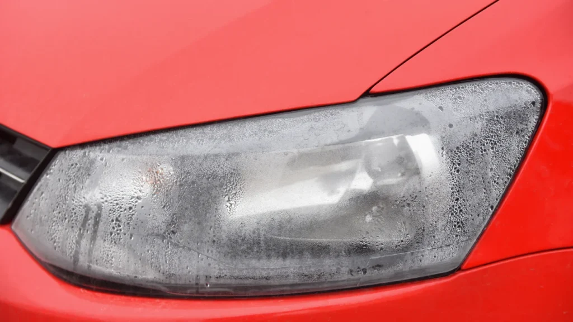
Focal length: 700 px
(1) Let me know the depth of the clear plastic lens @ column 286, row 194. Give it in cm.
Solution: Looks like 73.2 cm.
